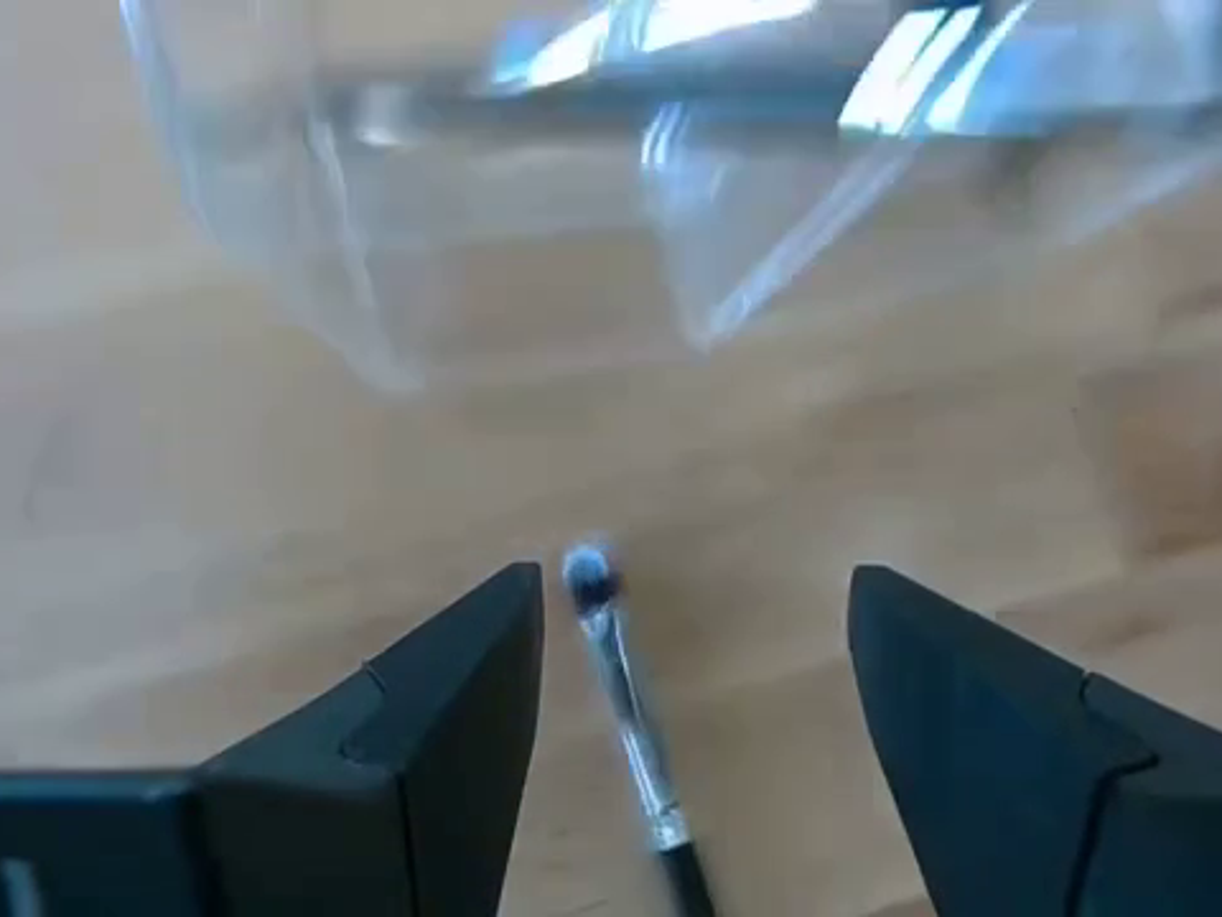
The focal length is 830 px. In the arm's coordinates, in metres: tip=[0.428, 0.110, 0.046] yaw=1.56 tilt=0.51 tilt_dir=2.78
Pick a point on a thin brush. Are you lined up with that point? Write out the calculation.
Thin brush: pixel (627, 714)
Where the gripper would land: (661, 602)
Gap right in the image ≈ -0.005 m
Gap up in the image ≈ -0.018 m
Image right, in the arm's axes = (cos(yaw), sin(yaw)) = (cos(1.56), sin(1.56)) = (0.011, 1.000)
Image up, in the arm's axes = (-sin(yaw), cos(yaw)) = (-1.000, 0.011)
Move = gap right * image right + gap up * image up = -0.005 * (0.011, 1.000) + (-0.018) * (-1.000, 0.011) = (0.018, -0.005) m
Goal = tip + move = (0.428, 0.110) + (0.018, -0.005) = (0.446, 0.105) m
Length of the move = sqrt(0.018^2 + (-0.005)^2) = 0.019 m
Lined up (within 0.02 m)? 0.019 < 0.02, so yes
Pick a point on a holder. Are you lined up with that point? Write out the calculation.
Holder: pixel (655, 189)
Where the gripper would land: (661, 602)
Gap right in the image ≈ -0.002 m
Gap up in the image ≈ 0.071 m
Image right, in the arm's axes = (cos(yaw), sin(yaw)) = (cos(1.56), sin(1.56)) = (0.011, 1.000)
Image up, in the arm's axes = (-sin(yaw), cos(yaw)) = (-1.000, 0.011)
Move = gap right * image right + gap up * image up = -0.002 * (0.011, 1.000) + 0.071 * (-1.000, 0.011) = (-0.071, -0.001) m
Goal = tip + move = (0.428, 0.110) + (-0.071, -0.001) = (0.357, 0.109) m
Length of the move = sqrt((-0.071)^2 + (-0.001)^2) = 0.071 m
Lined up (within 0.02 m)? 0.071 >= 0.02, so no
